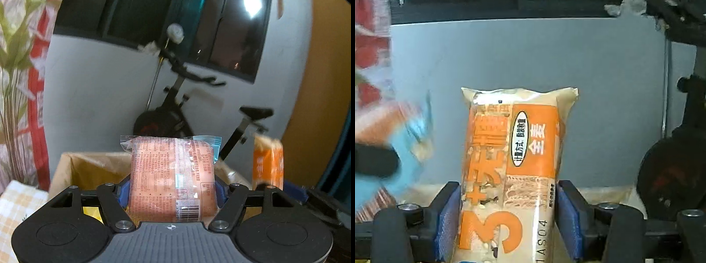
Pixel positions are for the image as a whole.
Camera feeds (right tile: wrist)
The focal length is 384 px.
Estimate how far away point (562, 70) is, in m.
1.386
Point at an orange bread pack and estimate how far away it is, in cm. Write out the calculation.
Location: (511, 193)
Edges: (461, 186), (555, 193)
Size in the image = √((555 - 461)² + (193 - 186)²) = 94 px
True size ≈ 3.2 cm
Depth = focal length × true size / size in the image = 384 × 3.2 / 94 = 13.1 cm
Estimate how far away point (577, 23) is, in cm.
141.1
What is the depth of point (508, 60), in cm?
130.1
